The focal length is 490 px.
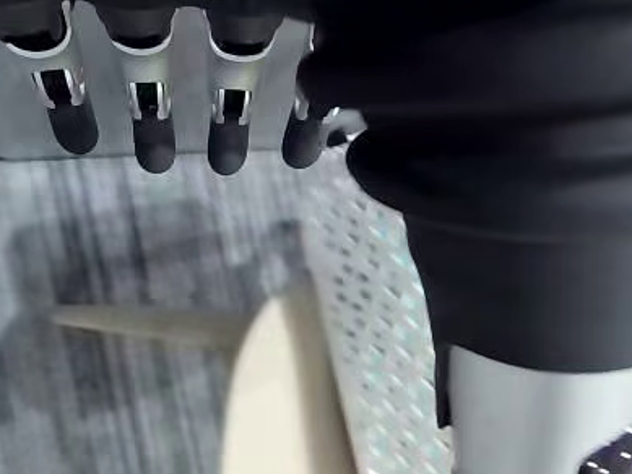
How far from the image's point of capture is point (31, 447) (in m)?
0.51

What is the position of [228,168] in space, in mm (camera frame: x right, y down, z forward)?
(-35, -27, 187)

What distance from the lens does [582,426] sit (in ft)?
0.26

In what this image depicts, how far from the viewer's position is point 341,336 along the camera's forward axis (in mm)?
227

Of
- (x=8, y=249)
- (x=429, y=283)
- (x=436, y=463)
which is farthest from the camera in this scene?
(x=8, y=249)

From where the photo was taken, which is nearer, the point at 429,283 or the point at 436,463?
the point at 429,283

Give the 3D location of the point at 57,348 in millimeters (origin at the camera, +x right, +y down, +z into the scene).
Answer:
(-302, 130, 539)

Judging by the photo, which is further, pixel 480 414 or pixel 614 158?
pixel 480 414

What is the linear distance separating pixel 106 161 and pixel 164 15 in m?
0.53

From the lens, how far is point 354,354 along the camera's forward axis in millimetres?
228

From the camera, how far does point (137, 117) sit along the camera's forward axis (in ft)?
0.54

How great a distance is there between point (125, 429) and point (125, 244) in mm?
229

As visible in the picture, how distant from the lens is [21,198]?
53.0 centimetres

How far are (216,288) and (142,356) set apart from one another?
137mm

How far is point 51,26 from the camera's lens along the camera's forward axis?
0.349 ft

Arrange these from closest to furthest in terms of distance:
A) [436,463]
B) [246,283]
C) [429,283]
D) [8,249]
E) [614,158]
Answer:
[614,158], [429,283], [436,463], [8,249], [246,283]

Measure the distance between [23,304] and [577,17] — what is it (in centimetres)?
60.0

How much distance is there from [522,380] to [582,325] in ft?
0.04

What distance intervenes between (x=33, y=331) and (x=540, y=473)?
1.876ft

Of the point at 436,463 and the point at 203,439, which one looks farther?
the point at 203,439

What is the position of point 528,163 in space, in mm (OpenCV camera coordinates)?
(23, -8, 57)

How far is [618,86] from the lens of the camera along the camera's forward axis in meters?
0.05

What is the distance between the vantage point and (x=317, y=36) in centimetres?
6.8
